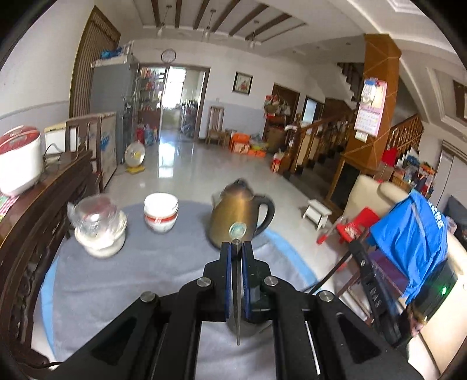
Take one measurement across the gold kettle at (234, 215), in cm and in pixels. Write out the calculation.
Actual size ≈ 22.5 cm
Edge pixels: (208, 235), (263, 195)
Size in pixels = √((263 − 208)² + (235 − 195)²) = 68 px
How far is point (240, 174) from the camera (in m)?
2.975
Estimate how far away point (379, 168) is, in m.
1.900
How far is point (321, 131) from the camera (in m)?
2.978
